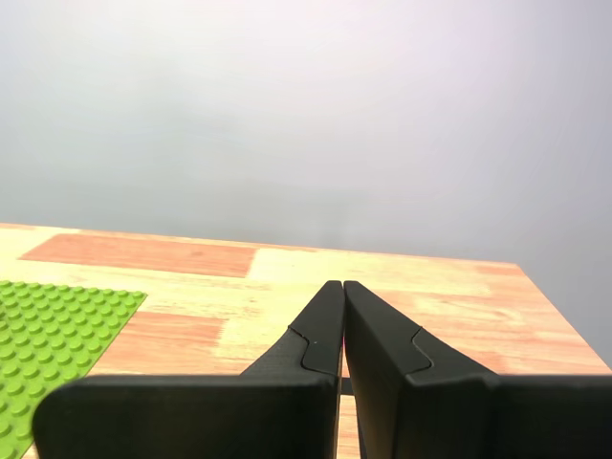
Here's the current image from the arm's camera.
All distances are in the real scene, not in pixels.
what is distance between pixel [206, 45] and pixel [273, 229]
about 49.9 centimeters
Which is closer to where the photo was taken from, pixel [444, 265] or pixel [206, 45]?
pixel [444, 265]
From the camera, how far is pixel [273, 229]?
about 108.1 centimeters
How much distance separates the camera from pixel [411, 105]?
about 92.1 centimeters
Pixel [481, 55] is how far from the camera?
about 86.6 centimeters
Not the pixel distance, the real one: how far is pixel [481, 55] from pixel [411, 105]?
about 18.6 centimeters
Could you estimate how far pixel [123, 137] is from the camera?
about 99.1 centimeters
